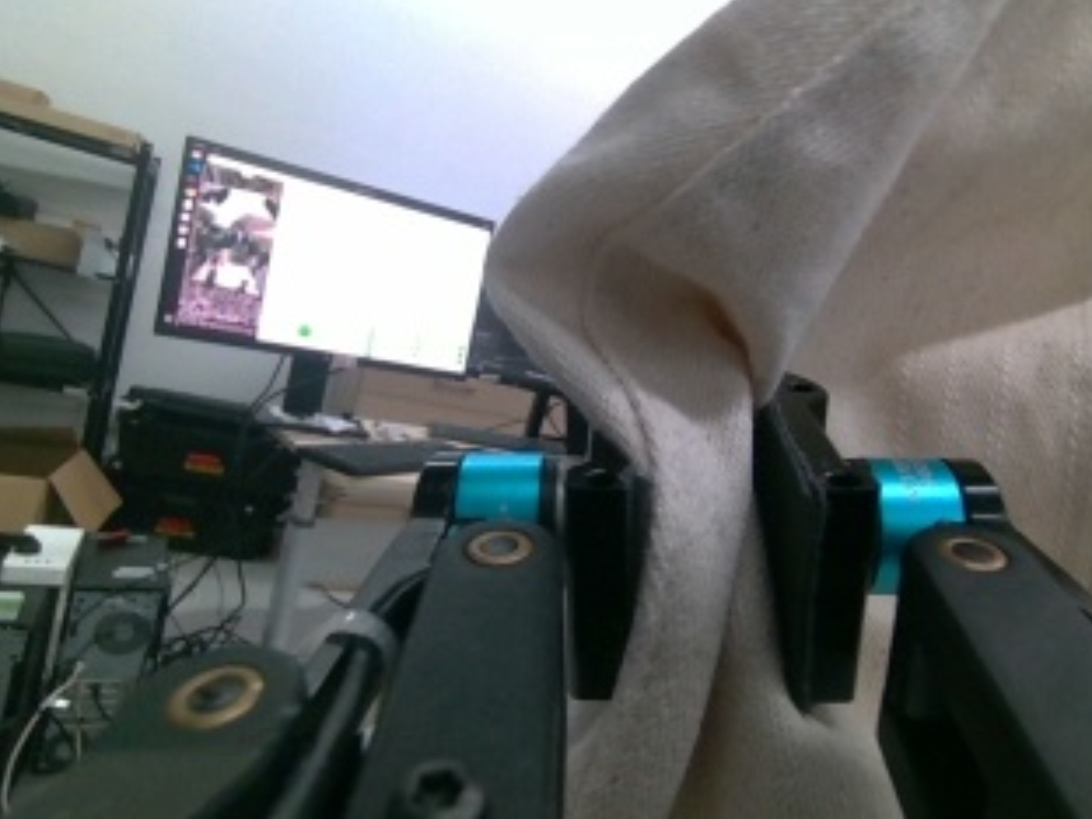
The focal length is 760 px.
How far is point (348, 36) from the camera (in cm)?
264.0
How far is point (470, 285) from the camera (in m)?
1.677
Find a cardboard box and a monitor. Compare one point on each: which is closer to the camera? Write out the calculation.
Cardboard box: pixel (36, 484), depth ≈ 190.1 cm
Monitor: pixel (320, 267), depth ≈ 150.3 cm
Compare the depths: 150.3 < 190.1
Closer: monitor
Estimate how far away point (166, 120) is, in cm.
245.5
